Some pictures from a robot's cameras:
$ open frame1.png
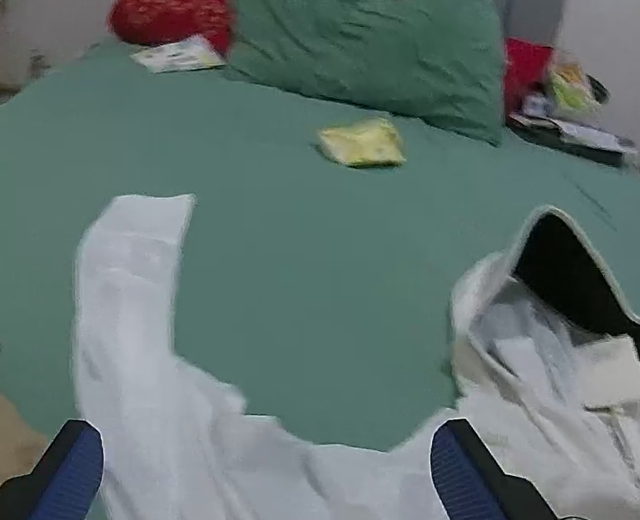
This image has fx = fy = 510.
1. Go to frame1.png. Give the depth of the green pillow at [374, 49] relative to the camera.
100.2 cm
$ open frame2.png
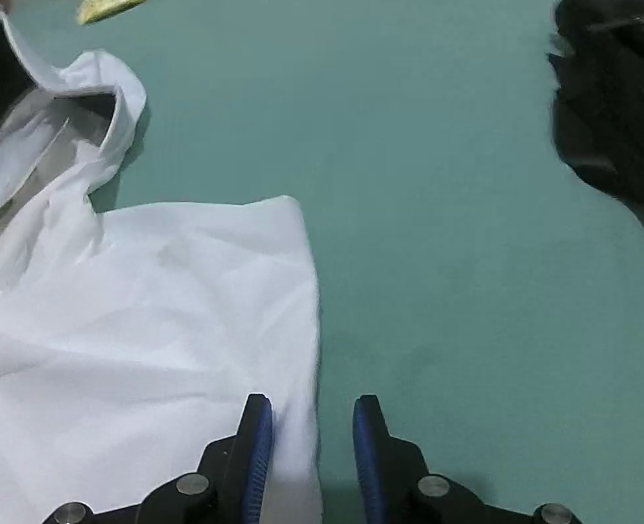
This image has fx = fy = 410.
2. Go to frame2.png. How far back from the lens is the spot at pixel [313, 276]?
15.2 cm
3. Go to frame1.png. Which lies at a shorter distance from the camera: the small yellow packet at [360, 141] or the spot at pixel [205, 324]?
the spot at pixel [205, 324]
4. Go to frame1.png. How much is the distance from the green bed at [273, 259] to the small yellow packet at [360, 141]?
33.2 cm
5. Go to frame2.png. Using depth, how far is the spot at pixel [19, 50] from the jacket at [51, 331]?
18.6 cm
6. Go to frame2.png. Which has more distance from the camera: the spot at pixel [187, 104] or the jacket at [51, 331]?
the spot at pixel [187, 104]
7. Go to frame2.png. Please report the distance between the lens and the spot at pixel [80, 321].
13.8 cm
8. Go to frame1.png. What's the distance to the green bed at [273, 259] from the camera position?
46.0 cm
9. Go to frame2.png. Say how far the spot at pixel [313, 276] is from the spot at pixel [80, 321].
9.3 cm
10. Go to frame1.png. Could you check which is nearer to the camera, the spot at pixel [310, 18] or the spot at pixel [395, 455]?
the spot at pixel [395, 455]
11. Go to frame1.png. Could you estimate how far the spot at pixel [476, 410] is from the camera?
33.0 cm
